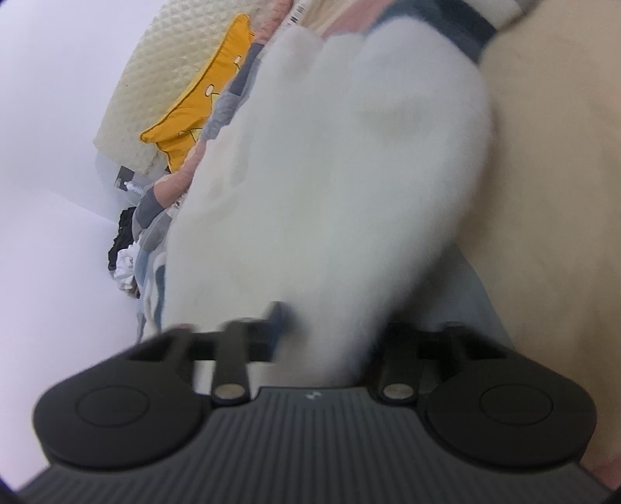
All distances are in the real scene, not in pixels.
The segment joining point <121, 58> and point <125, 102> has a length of 0.238 metres.
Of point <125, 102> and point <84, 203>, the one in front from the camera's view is point <125, 102>.
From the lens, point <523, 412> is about 0.040 metres away.
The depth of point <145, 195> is 0.796 metres.
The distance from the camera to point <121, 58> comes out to 0.899 metres.
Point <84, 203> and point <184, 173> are 1.201 metres apart.
